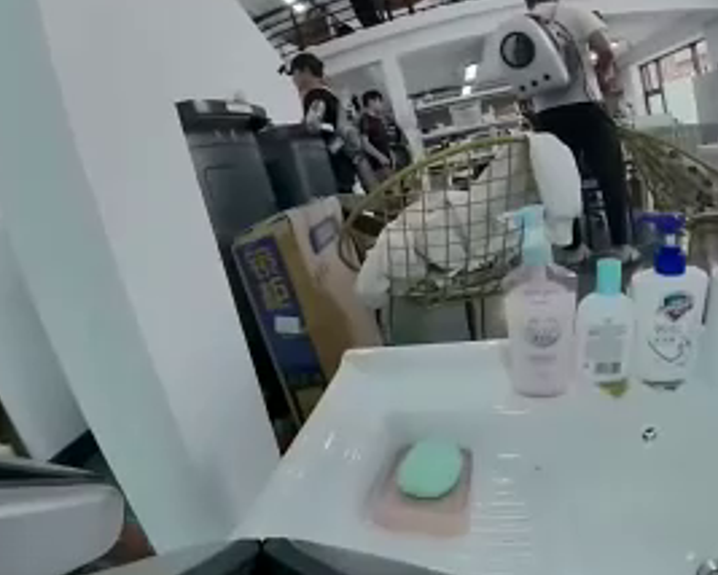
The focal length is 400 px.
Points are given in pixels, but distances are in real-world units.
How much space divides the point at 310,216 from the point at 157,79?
568mm

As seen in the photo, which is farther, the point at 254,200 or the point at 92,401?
the point at 254,200

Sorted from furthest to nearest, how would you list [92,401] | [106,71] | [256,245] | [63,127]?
[256,245] → [92,401] → [106,71] → [63,127]

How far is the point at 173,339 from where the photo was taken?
1.758 feet

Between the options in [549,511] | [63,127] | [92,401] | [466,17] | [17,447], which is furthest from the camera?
[466,17]

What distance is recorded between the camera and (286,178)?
1735 millimetres

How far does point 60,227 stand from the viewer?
45.1 cm

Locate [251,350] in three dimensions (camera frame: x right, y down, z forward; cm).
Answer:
(-28.0, 16.5, 103.5)

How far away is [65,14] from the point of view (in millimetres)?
403

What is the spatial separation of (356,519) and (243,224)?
0.943m

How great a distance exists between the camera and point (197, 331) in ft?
1.948

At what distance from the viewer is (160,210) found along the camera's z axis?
547 millimetres

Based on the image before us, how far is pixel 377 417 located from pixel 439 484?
107mm

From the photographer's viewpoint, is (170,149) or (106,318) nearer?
(106,318)

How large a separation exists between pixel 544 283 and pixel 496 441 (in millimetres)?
173

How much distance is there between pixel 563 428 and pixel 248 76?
135.35 inches

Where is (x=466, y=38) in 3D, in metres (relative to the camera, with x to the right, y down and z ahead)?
(1.535, -3.315, 5.251)

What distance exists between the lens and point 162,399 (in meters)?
0.502

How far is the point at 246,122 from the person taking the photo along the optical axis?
121.6 centimetres

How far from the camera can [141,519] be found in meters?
0.616

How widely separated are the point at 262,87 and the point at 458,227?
10.166 feet

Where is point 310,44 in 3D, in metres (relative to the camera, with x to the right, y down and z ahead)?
(-0.559, -3.517, 5.543)

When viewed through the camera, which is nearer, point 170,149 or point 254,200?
point 170,149
